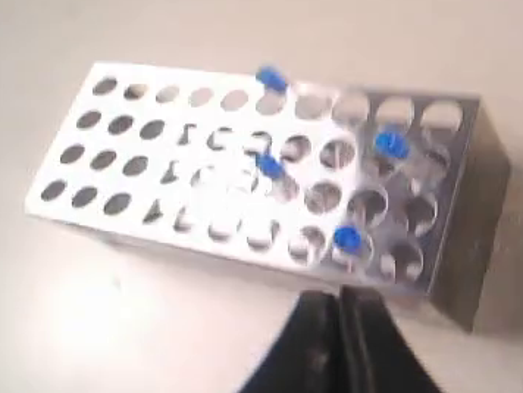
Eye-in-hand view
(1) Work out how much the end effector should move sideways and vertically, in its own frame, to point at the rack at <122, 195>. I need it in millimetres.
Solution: Shift 130 millimetres left and 109 millimetres down.
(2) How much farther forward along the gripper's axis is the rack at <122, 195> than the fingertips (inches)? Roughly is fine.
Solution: Roughly 12 inches ahead of the tips.
